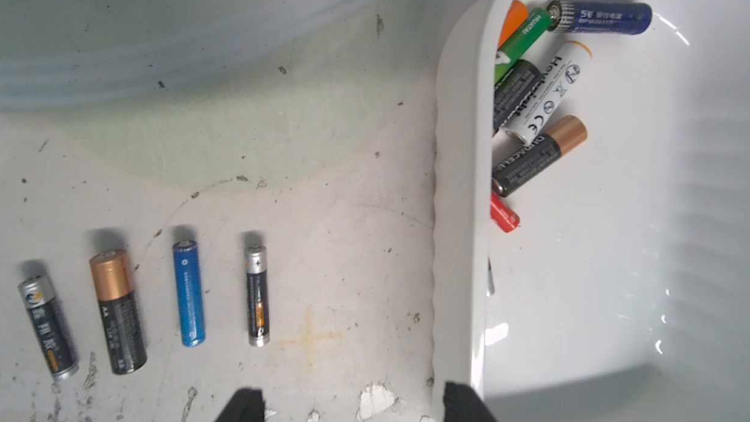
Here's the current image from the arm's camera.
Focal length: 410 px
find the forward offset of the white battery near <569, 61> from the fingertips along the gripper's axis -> 124 mm.
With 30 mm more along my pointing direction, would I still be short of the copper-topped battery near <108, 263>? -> Yes.
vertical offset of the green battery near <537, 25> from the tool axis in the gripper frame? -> Up by 53 mm.
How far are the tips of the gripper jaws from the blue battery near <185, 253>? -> 107 mm.
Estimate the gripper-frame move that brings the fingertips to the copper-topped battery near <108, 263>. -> Left by 100 mm / down by 25 mm / forward by 67 mm.
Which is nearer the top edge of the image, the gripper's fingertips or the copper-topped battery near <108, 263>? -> The copper-topped battery near <108, 263>.
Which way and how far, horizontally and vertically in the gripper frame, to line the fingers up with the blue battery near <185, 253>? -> Left by 72 mm / down by 26 mm.
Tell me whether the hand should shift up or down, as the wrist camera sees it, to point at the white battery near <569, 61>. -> Up.
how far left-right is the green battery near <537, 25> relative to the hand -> Right by 82 mm.
